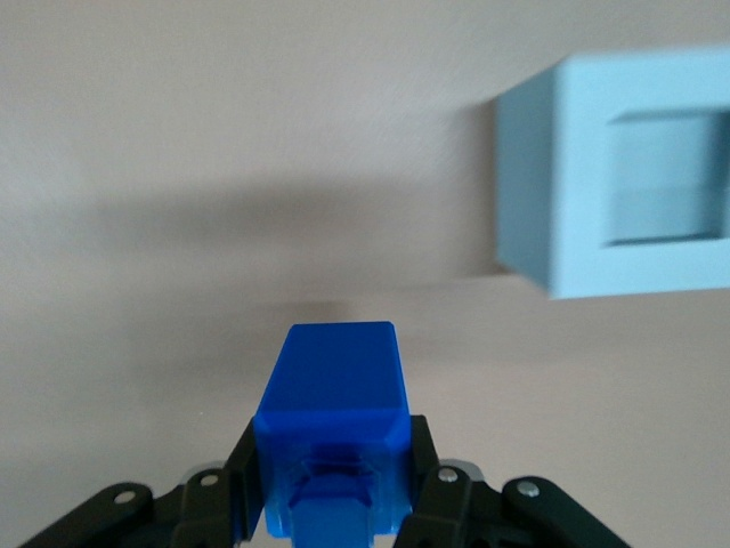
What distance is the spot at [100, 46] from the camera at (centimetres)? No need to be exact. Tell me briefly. Depth: 22 cm.
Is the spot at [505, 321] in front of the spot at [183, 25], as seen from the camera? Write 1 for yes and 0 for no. 0
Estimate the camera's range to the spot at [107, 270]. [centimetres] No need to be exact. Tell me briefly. 25 cm, roughly.
